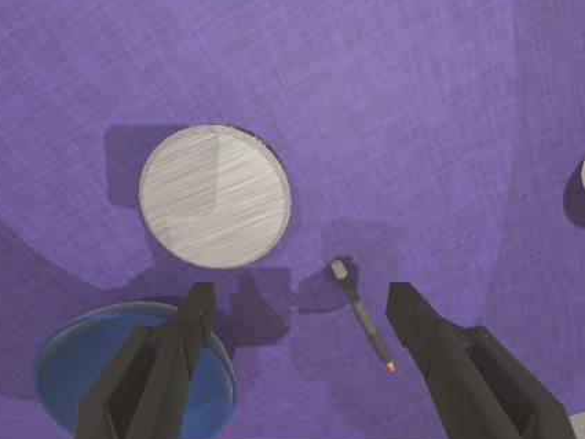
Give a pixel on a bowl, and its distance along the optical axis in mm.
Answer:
[98, 343], 193 mm

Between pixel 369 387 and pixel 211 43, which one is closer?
pixel 211 43

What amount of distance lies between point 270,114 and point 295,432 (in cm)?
30.4

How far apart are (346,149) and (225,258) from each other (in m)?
0.103

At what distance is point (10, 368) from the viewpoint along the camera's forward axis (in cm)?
21.0

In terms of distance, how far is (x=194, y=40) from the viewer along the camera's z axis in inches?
5.25

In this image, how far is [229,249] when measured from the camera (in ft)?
0.478

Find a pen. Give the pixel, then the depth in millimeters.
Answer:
(362,313), 206 millimeters

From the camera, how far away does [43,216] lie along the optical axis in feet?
0.536

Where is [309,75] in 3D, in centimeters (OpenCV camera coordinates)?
(0.9, -8.7, 14.6)

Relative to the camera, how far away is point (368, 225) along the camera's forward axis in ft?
0.612

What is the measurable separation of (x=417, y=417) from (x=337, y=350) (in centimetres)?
12.5

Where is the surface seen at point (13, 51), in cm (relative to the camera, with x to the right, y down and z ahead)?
(-16.0, -9.6, 12.6)

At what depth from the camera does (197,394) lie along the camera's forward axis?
0.703 ft

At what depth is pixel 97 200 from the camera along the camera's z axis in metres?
0.162

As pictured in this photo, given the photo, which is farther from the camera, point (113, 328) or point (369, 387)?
point (369, 387)

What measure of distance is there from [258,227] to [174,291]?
10.4cm

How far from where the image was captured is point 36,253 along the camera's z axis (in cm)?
17.3

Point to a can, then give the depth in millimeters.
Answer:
(215, 196), 133 millimeters

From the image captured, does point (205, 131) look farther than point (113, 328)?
No
